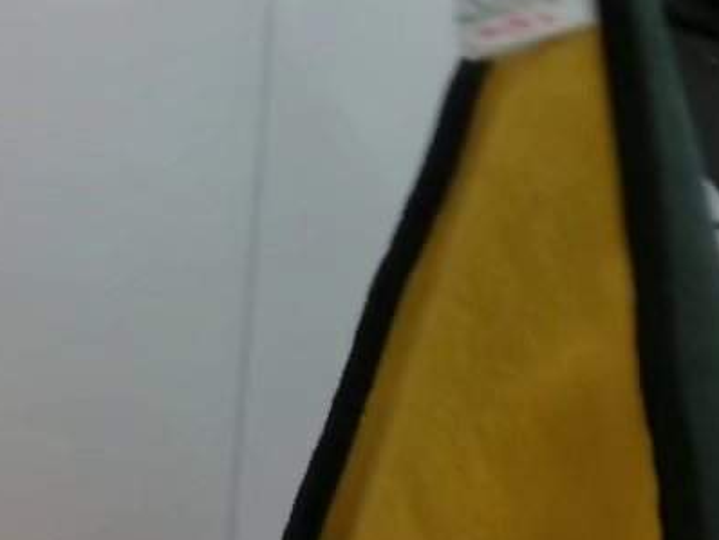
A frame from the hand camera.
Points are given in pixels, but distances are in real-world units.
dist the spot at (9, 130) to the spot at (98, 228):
66mm
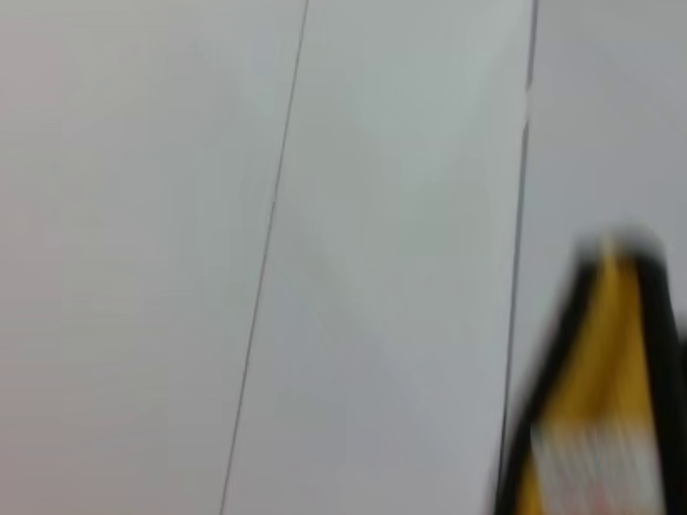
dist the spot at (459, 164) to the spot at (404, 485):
304mm
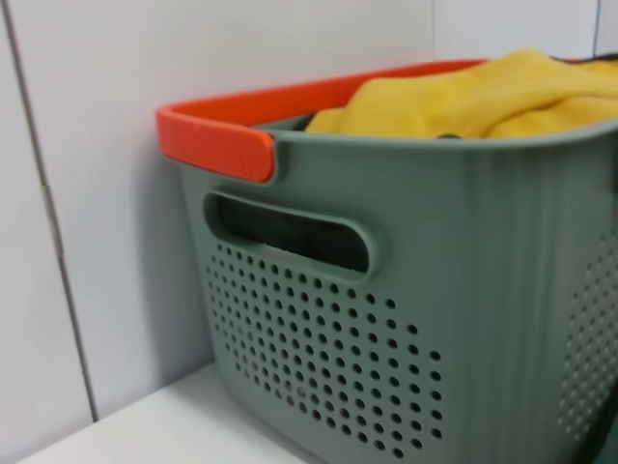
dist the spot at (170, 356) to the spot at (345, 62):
283mm
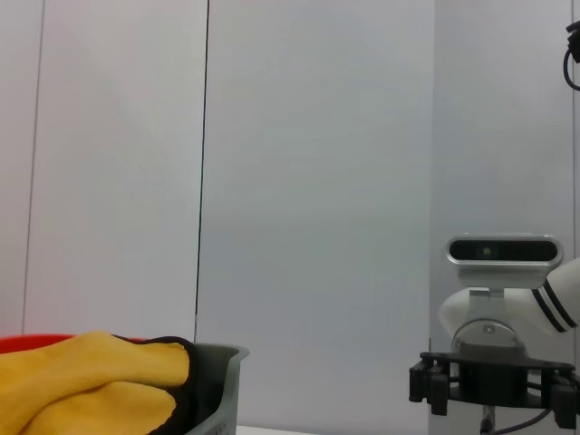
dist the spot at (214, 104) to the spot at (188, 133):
75mm
